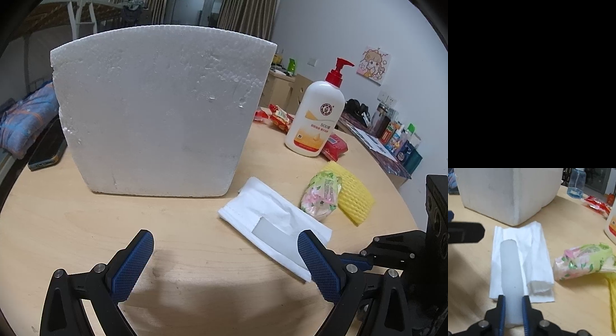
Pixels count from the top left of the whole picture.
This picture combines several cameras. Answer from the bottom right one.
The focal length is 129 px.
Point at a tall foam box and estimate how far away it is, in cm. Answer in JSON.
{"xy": [509, 175], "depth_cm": 13.9}
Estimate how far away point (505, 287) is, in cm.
13.6
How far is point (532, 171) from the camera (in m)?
0.153
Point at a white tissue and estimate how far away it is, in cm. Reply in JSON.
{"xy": [540, 257], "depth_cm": 13.5}
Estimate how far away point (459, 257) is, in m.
0.174
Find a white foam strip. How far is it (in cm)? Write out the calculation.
Position in the image: (511, 274)
Edges: (501, 284), (523, 282)
Size in pixels = sqrt((523 - 501)^2 + (284 - 282)^2) = 22 px
True size ≈ 2.4 cm
Distance from the camera = focal length * true size / size in pixels = 129 * 2.4 / 22 = 14.1 cm
